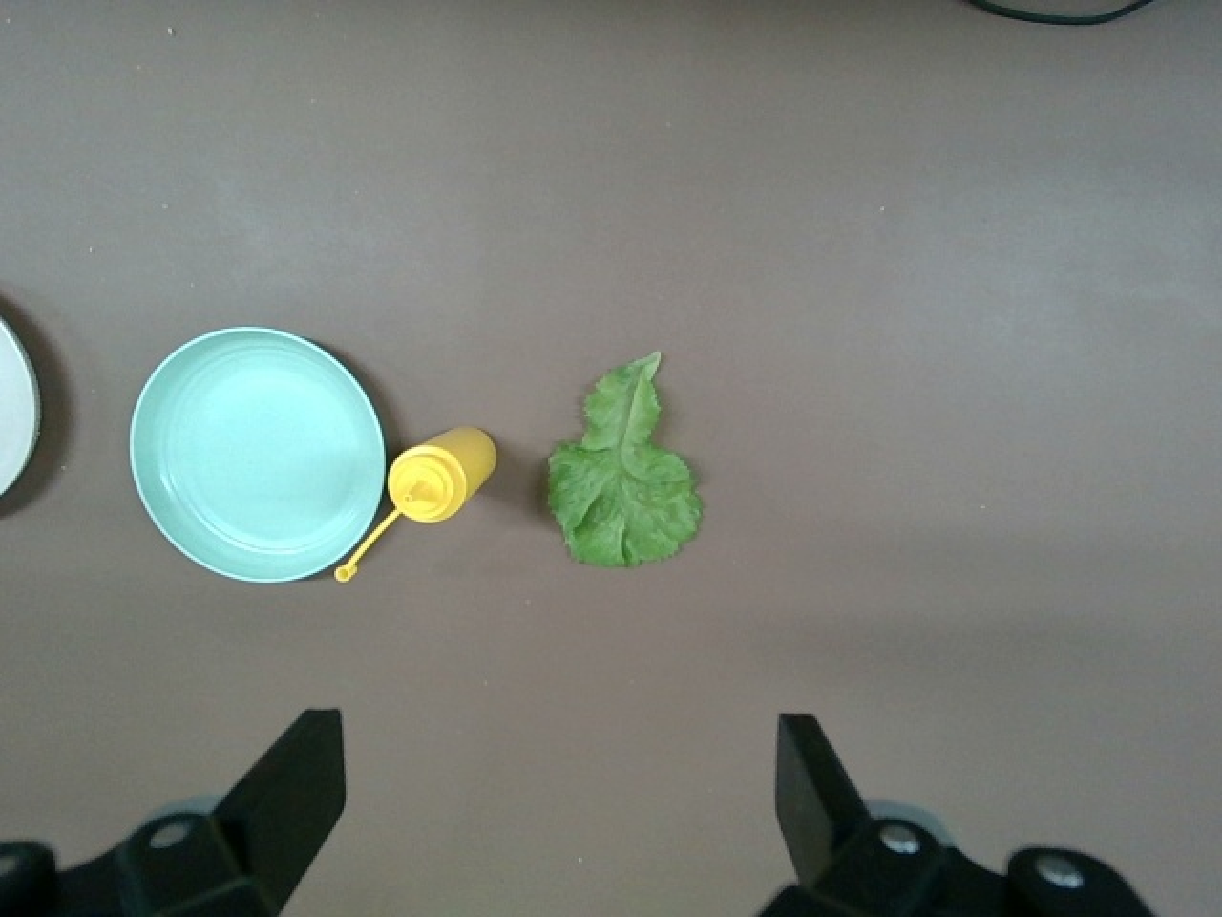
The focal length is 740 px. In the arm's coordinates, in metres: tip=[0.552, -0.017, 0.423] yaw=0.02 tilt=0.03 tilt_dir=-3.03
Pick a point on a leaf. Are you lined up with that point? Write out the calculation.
Leaf: at (625, 505)
Going straight down, the gripper lands at: (611, 475)
Gap right in the picture ≈ 0.011 m
Gap up in the picture ≈ -0.023 m
Picture right, in the arm's axes = (cos(yaw), sin(yaw)) = (cos(0.02), sin(0.02)) = (1.000, 0.020)
Picture up, in the arm's axes = (-sin(yaw), cos(yaw)) = (-0.020, 1.000)
Move = gap right * picture right + gap up * picture up = 0.011 * (1.000, 0.020) + (-0.023) * (-0.020, 1.000) = (0.011, -0.023) m
Target = tip + move = (0.552, -0.017) + (0.011, -0.023) = (0.563, -0.040) m
Length of the move = sqrt(0.011^2 + (-0.023)^2) = 0.025 m
Lined up (within 0.02 m)? 0.025 >= 0.02, so no
